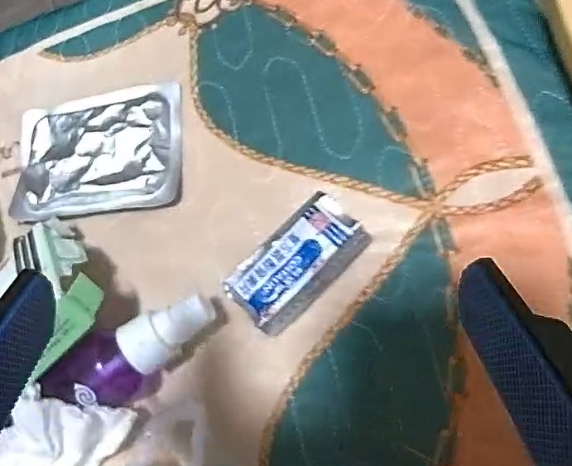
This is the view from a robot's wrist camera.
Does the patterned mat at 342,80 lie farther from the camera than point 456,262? Yep
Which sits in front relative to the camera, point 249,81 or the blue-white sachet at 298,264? The blue-white sachet at 298,264
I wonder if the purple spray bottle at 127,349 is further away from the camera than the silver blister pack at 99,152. Nope
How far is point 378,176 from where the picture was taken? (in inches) ~8.5 inches
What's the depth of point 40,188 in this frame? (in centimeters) ~24.6 centimeters
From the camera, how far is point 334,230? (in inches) ~8.0 inches
